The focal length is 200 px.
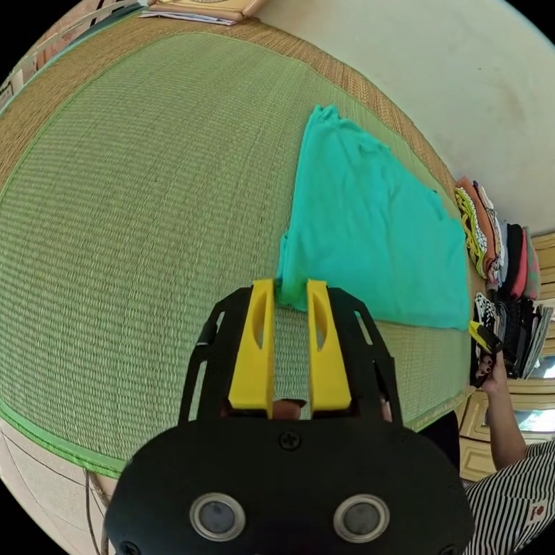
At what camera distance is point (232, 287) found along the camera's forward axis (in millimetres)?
226

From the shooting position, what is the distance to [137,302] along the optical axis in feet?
0.597

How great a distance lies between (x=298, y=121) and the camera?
0.314m

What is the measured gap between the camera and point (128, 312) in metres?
0.176

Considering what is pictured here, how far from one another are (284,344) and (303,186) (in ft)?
0.721

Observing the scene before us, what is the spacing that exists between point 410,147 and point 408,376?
30.29 inches

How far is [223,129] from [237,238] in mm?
180

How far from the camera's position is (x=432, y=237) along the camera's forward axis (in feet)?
1.452

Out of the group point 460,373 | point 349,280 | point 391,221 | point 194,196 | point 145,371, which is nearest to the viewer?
point 145,371

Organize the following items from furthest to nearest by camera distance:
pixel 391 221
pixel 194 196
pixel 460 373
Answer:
1. pixel 460 373
2. pixel 391 221
3. pixel 194 196

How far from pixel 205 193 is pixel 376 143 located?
1.391ft

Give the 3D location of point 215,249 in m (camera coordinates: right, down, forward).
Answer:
(-0.072, -0.033, 0.227)

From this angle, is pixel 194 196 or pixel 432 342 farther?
pixel 432 342

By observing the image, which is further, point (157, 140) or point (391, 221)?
point (391, 221)

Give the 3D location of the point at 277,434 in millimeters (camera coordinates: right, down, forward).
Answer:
(-1, 45, 47)

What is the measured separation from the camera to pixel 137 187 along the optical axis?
0.194 metres

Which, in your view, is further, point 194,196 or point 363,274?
point 363,274

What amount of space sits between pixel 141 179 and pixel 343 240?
285mm

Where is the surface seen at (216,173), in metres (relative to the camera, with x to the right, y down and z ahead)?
(-0.081, -0.138, 0.240)

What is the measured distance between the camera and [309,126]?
1.003ft

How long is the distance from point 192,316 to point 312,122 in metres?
0.383

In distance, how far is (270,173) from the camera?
274mm

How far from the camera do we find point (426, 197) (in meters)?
0.466
